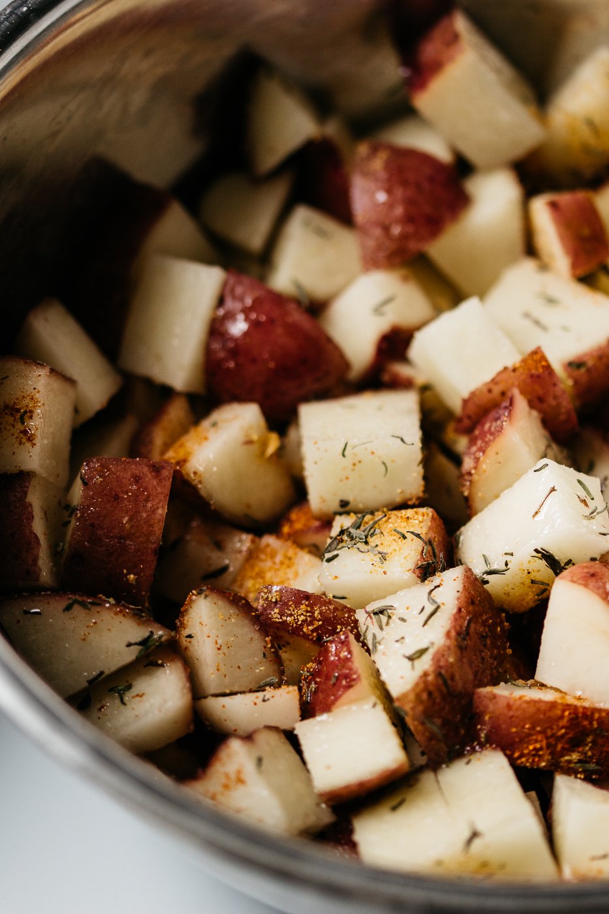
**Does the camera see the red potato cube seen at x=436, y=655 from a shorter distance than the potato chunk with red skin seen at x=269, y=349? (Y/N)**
Y.

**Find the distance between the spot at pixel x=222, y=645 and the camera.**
23.7 centimetres.

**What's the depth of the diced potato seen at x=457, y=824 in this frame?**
20.9 centimetres.

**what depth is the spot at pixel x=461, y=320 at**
27.4 centimetres.

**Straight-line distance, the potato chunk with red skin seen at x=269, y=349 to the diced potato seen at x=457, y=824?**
11.3 centimetres.

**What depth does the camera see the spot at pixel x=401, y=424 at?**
26.5 centimetres.

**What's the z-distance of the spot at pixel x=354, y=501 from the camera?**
26.1 centimetres.

